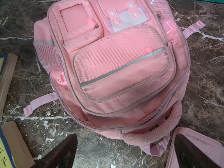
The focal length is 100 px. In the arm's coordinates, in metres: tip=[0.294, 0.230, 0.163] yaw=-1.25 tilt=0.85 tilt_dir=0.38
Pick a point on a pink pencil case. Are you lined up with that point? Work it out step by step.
Pink pencil case: at (213, 149)
Where the gripper would land, going straight down: (127, 132)
Gap right in the image ≈ 0.163 m
Gap up in the image ≈ -0.029 m
Image right, in the arm's axes = (cos(yaw), sin(yaw)) = (cos(-1.25), sin(-1.25)) = (0.315, -0.949)
Image up, in the arm's axes = (-sin(yaw), cos(yaw)) = (0.949, 0.315)
Move = gap right * image right + gap up * image up = 0.163 * (0.315, -0.949) + (-0.029) * (0.949, 0.315) = (0.024, -0.164) m
Goal = tip + move = (0.294, 0.230) + (0.024, -0.164) = (0.318, 0.066) m
Length of the move = sqrt(0.024^2 + (-0.164)^2) = 0.166 m
Lined up (within 0.02 m)? 0.166 >= 0.02, so no
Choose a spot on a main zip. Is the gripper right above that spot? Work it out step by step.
Main zip: at (150, 118)
Where the gripper would land, going straight down: (127, 132)
Gap right in the image ≈ 0.043 m
Gap up in the image ≈ 0.022 m
Image right, in the arm's axes = (cos(yaw), sin(yaw)) = (cos(-1.25), sin(-1.25)) = (0.315, -0.949)
Image up, in the arm's axes = (-sin(yaw), cos(yaw)) = (0.949, 0.315)
Move = gap right * image right + gap up * image up = 0.043 * (0.315, -0.949) + 0.022 * (0.949, 0.315) = (0.034, -0.034) m
Goal = tip + move = (0.294, 0.230) + (0.034, -0.034) = (0.328, 0.196) m
Length of the move = sqrt(0.034^2 + (-0.034)^2) = 0.048 m
Lined up (within 0.02 m)? 0.048 >= 0.02, so no
